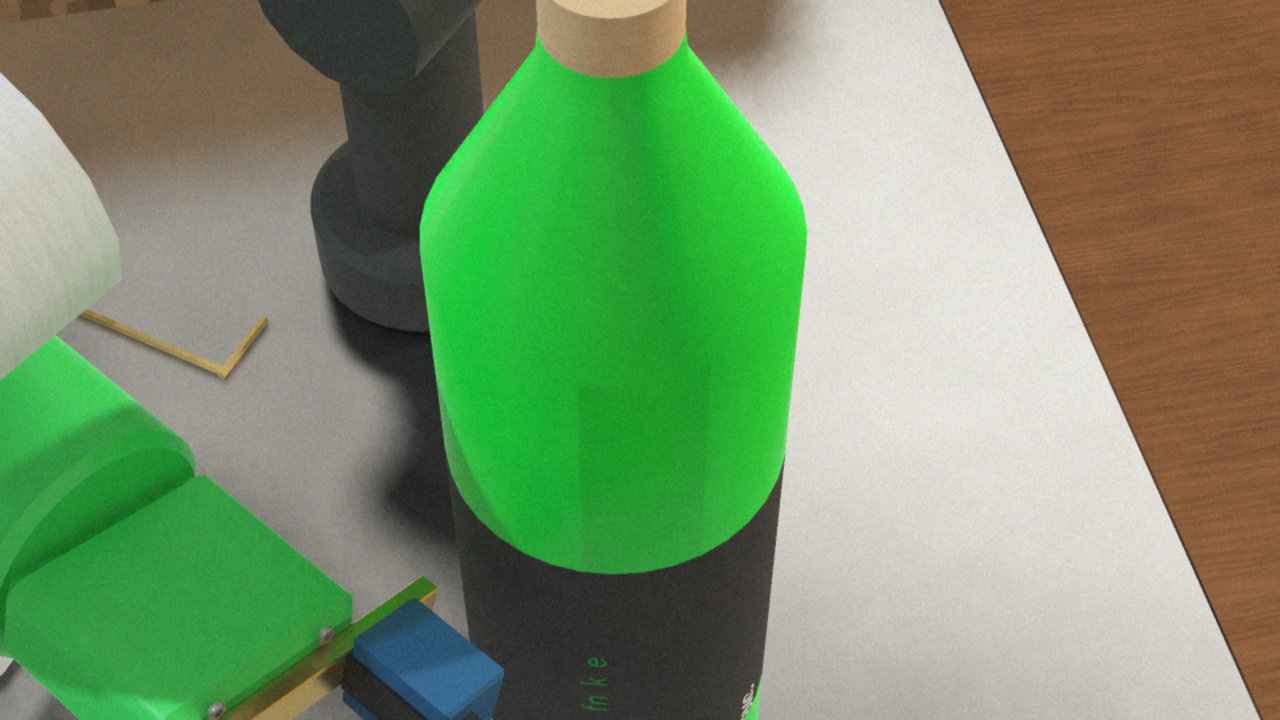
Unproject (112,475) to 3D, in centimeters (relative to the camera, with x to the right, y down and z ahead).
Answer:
(-12.3, 2.7, 47.3)

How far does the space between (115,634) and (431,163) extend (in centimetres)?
27.1

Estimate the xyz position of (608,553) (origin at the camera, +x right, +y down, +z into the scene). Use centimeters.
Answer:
(-0.8, 4.7, 48.7)

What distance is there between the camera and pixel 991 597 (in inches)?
26.40

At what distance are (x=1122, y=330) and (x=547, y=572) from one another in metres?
1.522

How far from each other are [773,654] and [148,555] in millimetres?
247

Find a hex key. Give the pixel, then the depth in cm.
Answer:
(178, 351), 72.8 cm

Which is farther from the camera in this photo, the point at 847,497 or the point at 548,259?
the point at 847,497

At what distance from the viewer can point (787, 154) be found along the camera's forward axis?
79.2cm

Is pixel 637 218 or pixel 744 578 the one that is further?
pixel 744 578

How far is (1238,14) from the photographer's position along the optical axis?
2208mm

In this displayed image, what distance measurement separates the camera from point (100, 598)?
1.516ft

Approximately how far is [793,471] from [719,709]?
14.4 cm

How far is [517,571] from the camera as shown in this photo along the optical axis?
1.667 feet

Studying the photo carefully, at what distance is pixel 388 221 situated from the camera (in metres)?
0.715

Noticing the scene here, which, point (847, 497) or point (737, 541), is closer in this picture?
point (737, 541)

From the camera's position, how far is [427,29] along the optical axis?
0.617 metres

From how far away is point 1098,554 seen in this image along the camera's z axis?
68.1 centimetres
